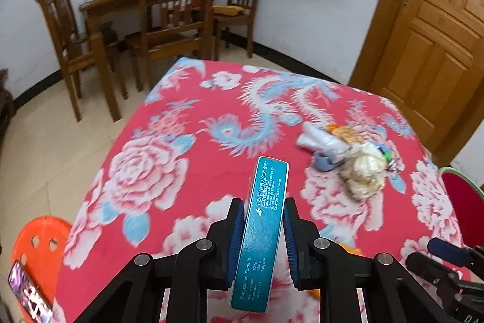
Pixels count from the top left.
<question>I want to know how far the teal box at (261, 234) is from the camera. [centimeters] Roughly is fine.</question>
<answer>10</answer>
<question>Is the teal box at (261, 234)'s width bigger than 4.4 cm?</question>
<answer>no</answer>
